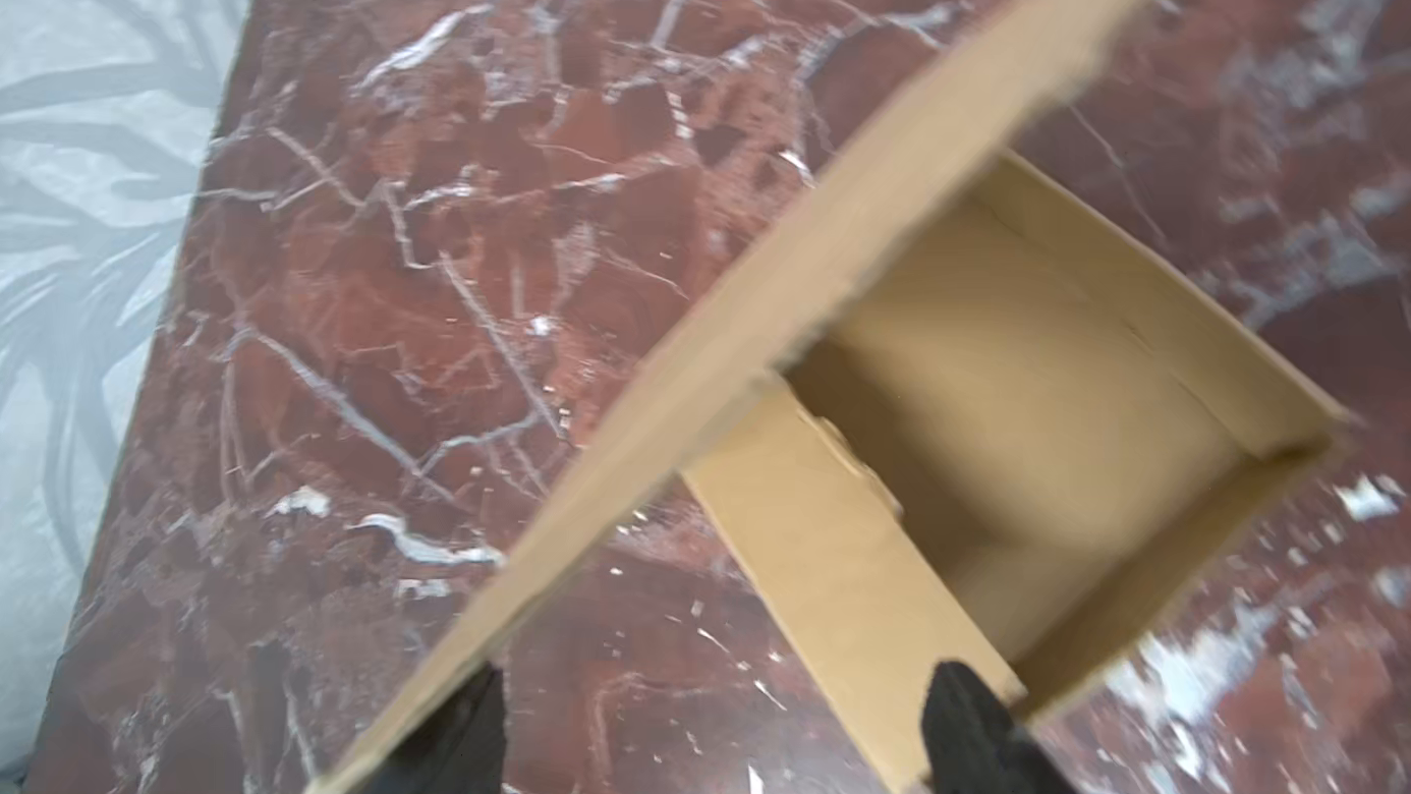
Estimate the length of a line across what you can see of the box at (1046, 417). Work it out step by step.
True size ≈ 16.2 cm
Edge pixels: (800, 656), (1186, 282)
Size in pixels = √((1186 − 800)² + (656 − 282)²) = 537 px
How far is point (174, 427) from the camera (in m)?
0.487
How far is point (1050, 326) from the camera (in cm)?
25.9
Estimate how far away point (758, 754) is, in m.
0.268
